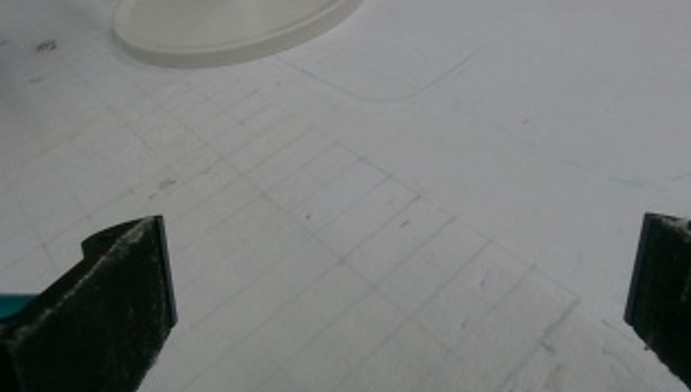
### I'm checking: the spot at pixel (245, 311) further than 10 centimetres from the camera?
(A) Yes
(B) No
A

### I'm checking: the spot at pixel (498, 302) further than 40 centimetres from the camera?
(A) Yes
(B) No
B

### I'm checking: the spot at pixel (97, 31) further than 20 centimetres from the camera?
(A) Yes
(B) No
A

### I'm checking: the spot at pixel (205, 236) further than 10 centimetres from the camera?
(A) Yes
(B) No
A

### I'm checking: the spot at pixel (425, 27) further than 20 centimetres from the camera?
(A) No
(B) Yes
B

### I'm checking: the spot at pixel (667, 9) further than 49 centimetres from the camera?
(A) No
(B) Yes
A

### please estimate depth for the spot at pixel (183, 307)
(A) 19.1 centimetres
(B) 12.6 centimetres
A

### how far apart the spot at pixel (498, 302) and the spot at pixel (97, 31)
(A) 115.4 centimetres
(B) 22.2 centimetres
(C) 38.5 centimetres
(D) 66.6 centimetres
C

